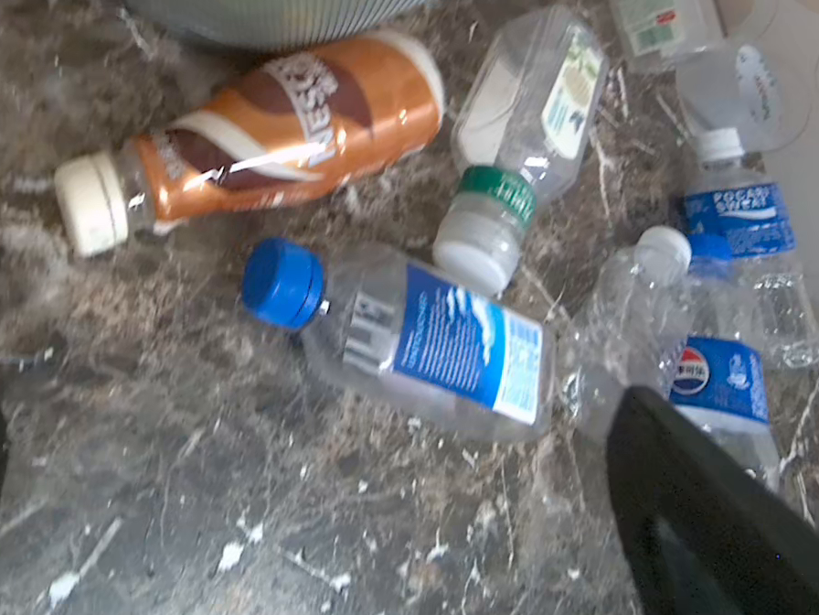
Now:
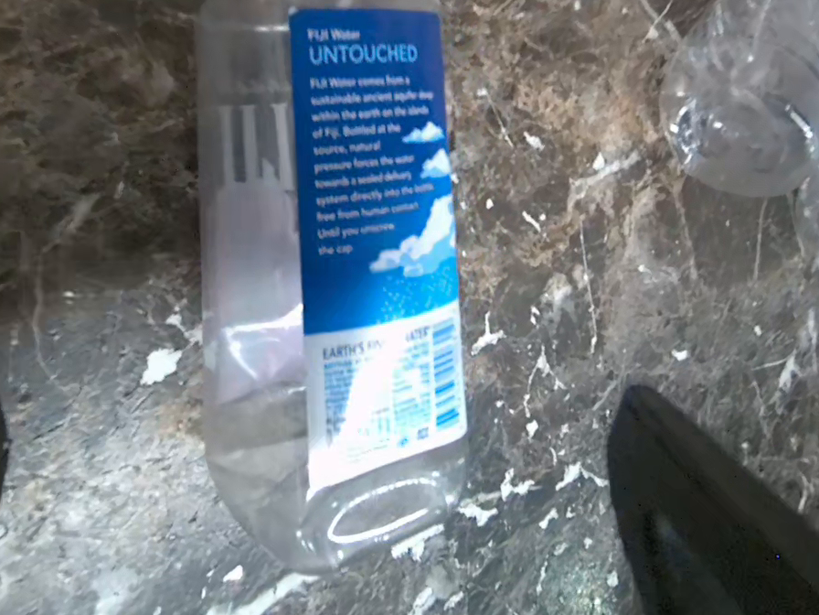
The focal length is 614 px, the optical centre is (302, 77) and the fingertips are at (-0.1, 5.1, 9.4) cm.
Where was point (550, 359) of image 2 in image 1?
[480, 570]
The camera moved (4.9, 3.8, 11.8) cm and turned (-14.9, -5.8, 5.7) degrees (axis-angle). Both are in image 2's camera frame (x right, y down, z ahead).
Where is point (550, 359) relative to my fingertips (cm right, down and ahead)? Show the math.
In image 1: (480, 570)
Lens distortion: small, but non-square pixels can throw off triangulation
Estimated depth ≈ 22.1 cm
Right of the camera ≈ 8.9 cm
Down from the camera ≈ 9.5 cm
Offset = (right, down, depth) - fingertips = (8.9, 9.5, 22.1) - (-0.1, 5.1, 9.4) = (9.0, 4.4, 12.7) cm
Would closing now pinch that exact spot? no
